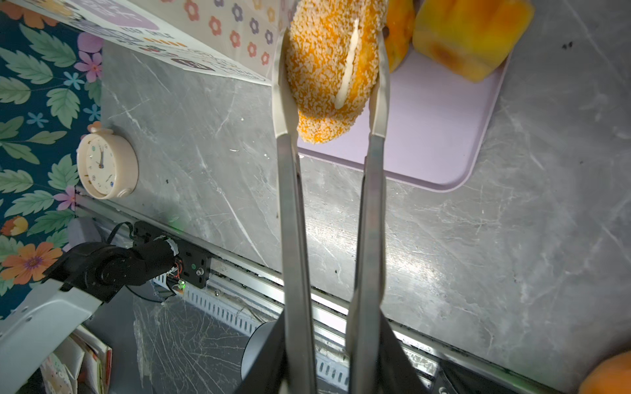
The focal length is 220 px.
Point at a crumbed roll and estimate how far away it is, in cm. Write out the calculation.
Pixel: (329, 65)
Edge pixels: (285, 63), (378, 75)
Apparent size = √((378 - 285)² + (75 - 63)²) = 94 px
True size ≈ 5.3 cm
Distance = focal length · true size / apparent size = 220 · 5.3 / 94 = 12.4 cm
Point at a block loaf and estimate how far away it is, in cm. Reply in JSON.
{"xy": [471, 37], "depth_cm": 20.3}
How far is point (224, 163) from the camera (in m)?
0.39
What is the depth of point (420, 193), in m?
0.30
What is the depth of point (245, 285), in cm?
41.3
